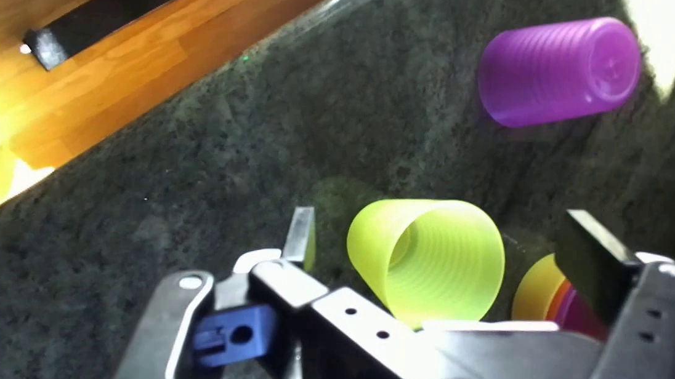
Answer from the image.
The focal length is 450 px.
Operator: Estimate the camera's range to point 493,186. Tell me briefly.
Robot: From the lens, point 493,186 is about 35.2 cm away.
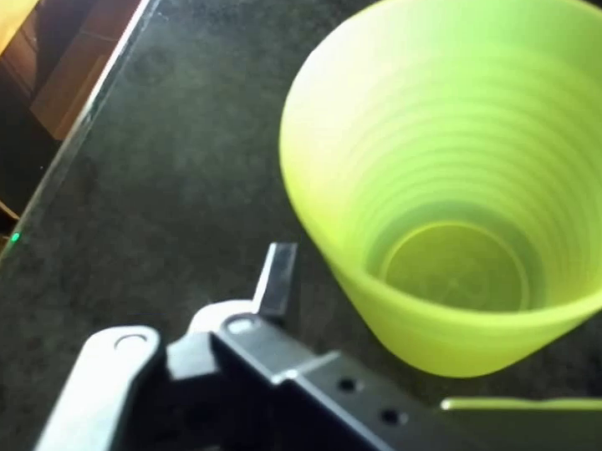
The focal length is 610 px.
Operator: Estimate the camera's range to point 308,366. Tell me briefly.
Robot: From the lens, point 308,366 is about 9.8 cm away.
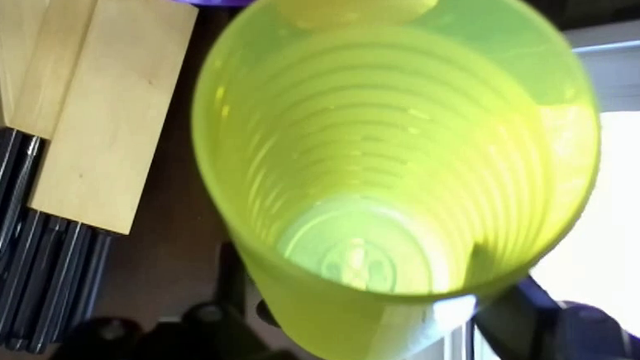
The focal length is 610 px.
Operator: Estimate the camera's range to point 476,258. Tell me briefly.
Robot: From the lens, point 476,258 is about 16.4 cm away.
